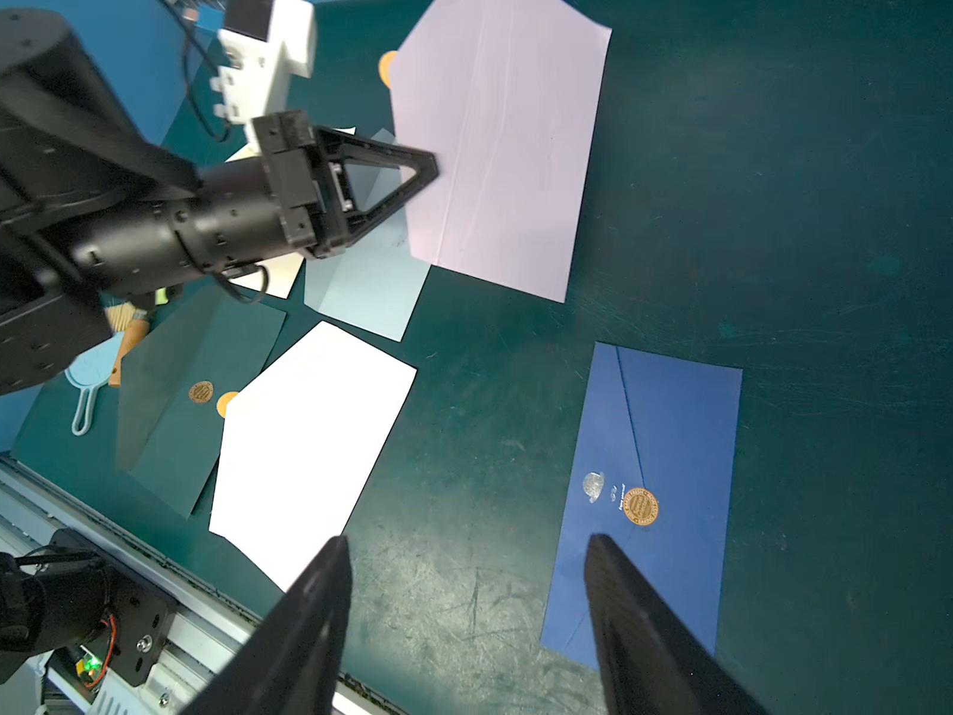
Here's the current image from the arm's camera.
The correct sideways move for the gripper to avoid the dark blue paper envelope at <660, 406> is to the left.
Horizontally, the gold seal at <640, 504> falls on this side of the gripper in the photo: right
